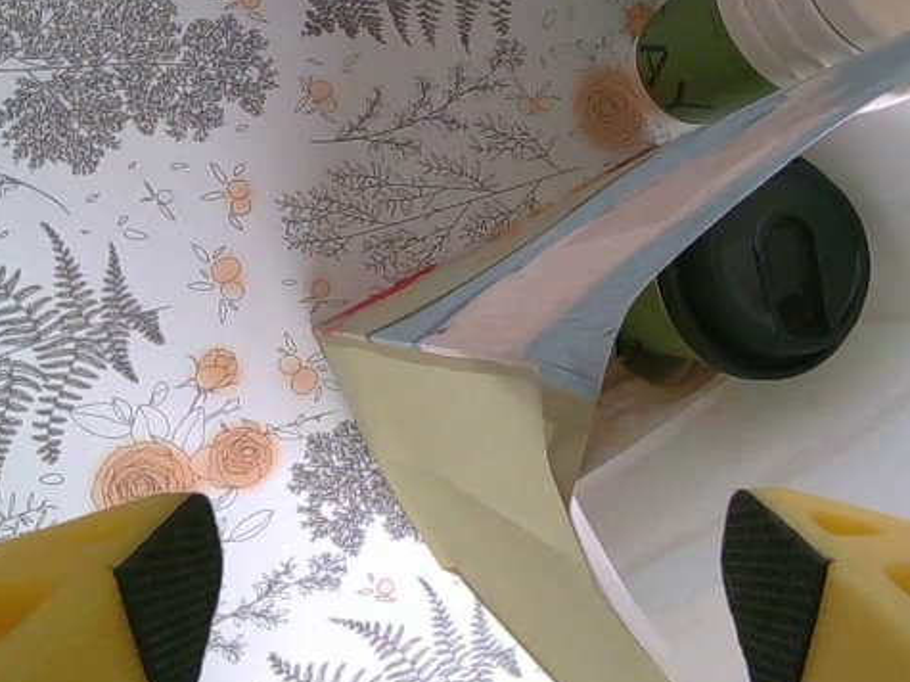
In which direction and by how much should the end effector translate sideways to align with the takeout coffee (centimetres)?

right by 11.0 cm

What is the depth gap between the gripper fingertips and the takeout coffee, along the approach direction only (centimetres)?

~16.7 cm

